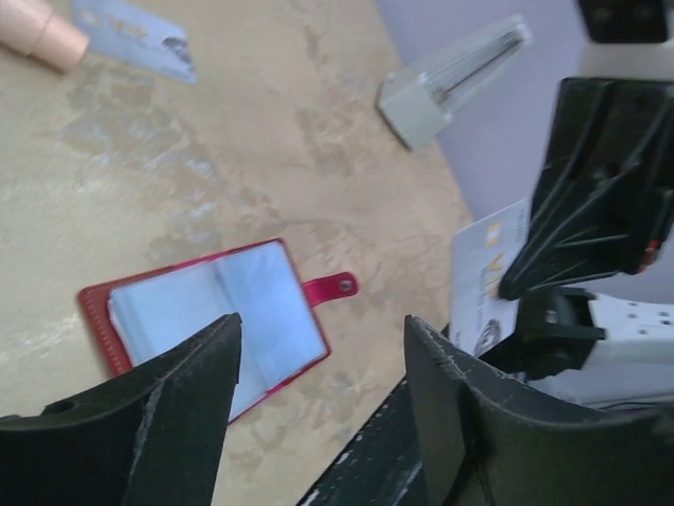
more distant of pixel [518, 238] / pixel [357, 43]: pixel [357, 43]
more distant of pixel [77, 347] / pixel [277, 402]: pixel [277, 402]
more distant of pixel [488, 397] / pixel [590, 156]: pixel [590, 156]
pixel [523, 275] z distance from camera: 20.8 centimetres
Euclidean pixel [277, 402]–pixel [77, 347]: 13.2 centimetres
